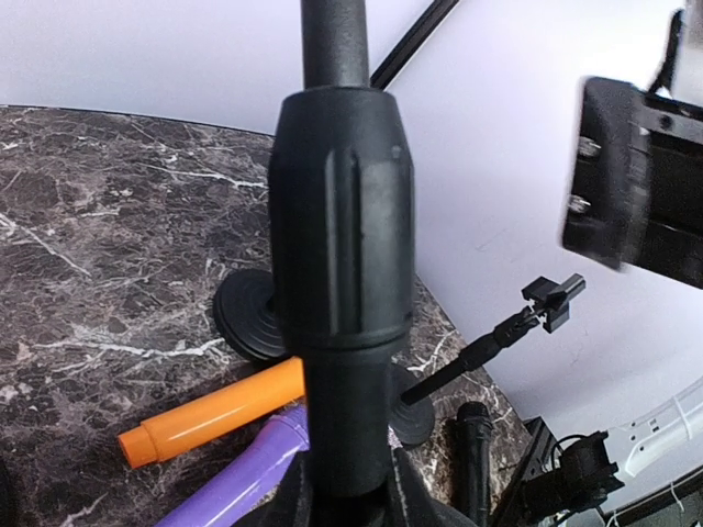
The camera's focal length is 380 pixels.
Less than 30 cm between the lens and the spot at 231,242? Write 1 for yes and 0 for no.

0

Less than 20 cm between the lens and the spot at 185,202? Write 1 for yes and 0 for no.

0

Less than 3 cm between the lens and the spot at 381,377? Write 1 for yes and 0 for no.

0

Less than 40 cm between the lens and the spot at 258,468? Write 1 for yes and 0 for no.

1

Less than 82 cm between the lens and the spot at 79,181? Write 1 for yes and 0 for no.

1

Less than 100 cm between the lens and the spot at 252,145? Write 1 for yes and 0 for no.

1

